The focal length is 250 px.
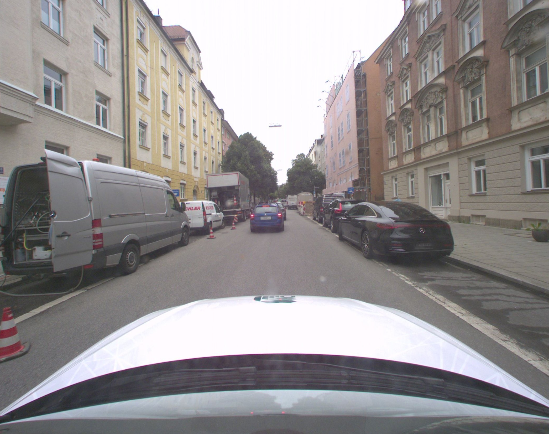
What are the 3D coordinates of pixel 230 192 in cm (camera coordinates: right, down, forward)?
(-374, -206, 2135)

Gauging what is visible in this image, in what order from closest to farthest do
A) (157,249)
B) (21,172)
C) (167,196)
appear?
(21,172), (157,249), (167,196)

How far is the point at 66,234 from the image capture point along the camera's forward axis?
169 inches

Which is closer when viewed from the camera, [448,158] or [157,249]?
[157,249]

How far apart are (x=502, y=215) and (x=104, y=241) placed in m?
14.1

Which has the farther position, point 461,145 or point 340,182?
point 340,182

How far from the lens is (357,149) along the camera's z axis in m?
26.0

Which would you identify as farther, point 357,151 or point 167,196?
point 357,151

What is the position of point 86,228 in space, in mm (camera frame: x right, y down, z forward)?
(-3501, 199, 4720)

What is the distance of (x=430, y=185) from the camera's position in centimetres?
1624

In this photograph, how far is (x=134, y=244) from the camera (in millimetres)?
6149

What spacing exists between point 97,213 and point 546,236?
1167 cm

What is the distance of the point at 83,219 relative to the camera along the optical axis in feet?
15.2

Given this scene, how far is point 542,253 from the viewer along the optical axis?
6.45 meters

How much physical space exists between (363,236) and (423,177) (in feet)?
40.1

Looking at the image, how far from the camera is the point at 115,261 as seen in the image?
5369mm

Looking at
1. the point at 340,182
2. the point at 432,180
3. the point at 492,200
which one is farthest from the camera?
the point at 340,182

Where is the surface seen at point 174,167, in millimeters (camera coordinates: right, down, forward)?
(-9420, -4683, 23732)

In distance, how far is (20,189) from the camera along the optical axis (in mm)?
5187

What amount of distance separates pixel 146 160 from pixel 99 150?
4867 mm

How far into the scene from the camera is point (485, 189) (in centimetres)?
1199

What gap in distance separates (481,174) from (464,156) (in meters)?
1.16

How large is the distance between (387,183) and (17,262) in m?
23.2
